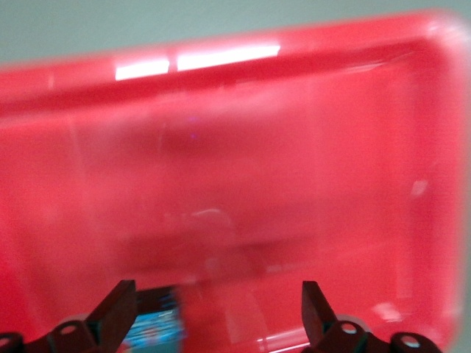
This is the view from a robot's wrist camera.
1. How far forward is the dark-bodied button seen at (157, 330), measured from the fingertips along where the gripper points?
15 millimetres
2. State the lateral offset of the dark-bodied button seen at (157, 330) with respect to the gripper tips.
left by 42 millimetres
3. Operator here: in the gripper camera, should I jog up or down to aim at the dark-bodied button seen at (157, 330)?
down
